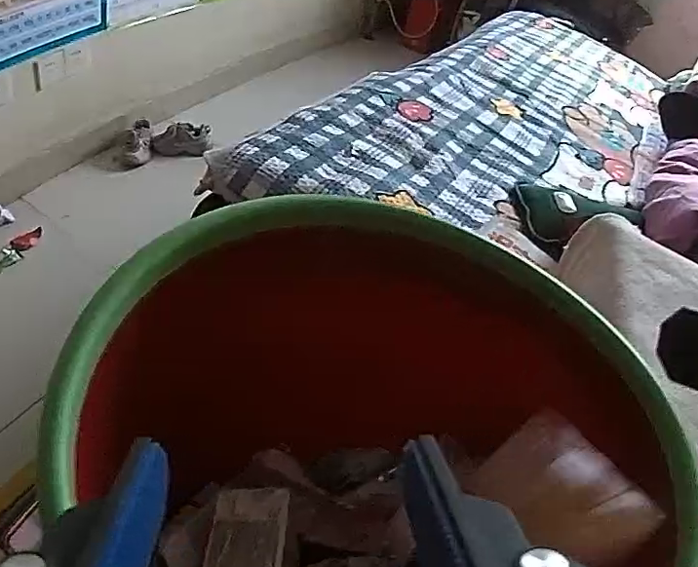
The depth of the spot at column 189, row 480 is 284 millimeters.
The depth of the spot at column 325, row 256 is 269 millimeters.
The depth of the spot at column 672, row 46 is 2329 millimeters.
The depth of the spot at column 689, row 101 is 1333 millimeters.
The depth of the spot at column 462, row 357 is 294 millimeters.
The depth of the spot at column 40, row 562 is 71 millimeters.
